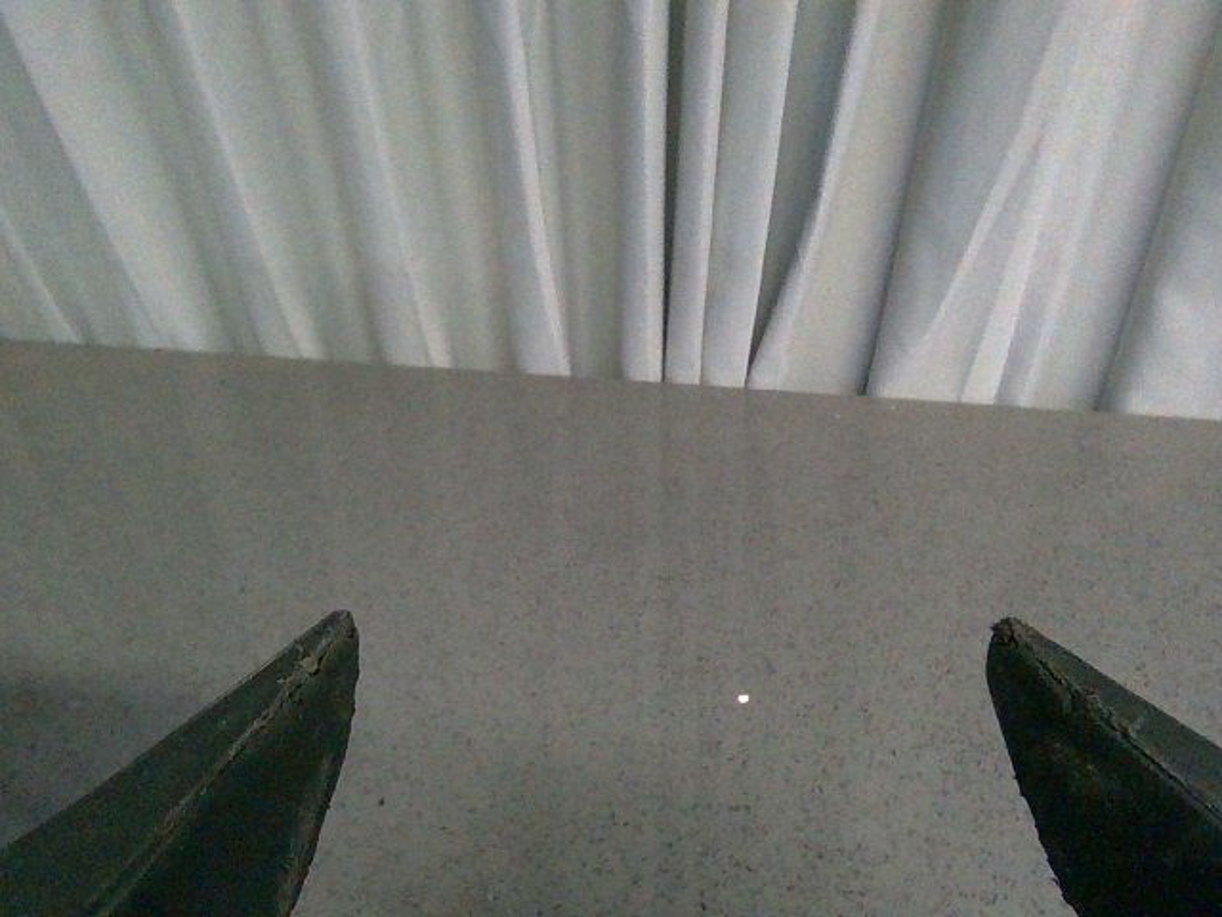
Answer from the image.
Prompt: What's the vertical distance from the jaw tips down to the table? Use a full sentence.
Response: The fingertips are 9.3 inches off the table.

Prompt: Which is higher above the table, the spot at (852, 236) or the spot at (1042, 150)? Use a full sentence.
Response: The one that's higher is the spot at (1042, 150).

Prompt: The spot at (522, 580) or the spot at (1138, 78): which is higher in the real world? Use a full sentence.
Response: Of the spot at (522, 580) and the spot at (1138, 78), the spot at (1138, 78) is higher.

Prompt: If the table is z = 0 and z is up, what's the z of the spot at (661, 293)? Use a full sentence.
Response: Measured up from the table, the spot at (661, 293) is at 3.4 inches.

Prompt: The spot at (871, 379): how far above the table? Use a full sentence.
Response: Measured up from the table, the spot at (871, 379) is at 0.7 inches.

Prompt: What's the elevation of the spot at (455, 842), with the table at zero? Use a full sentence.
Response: Relative to the table, the height of the spot at (455, 842) is 0.0 inches.

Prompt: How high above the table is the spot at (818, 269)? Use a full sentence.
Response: Measured up from the table, the spot at (818, 269) is at 4.5 inches.

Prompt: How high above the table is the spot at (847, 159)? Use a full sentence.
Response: Relative to the table, the height of the spot at (847, 159) is 7.8 inches.

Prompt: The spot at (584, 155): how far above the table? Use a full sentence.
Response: Measured up from the table, the spot at (584, 155) is at 7.6 inches.

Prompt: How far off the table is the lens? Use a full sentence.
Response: The camera is 12.2 inches above the table.

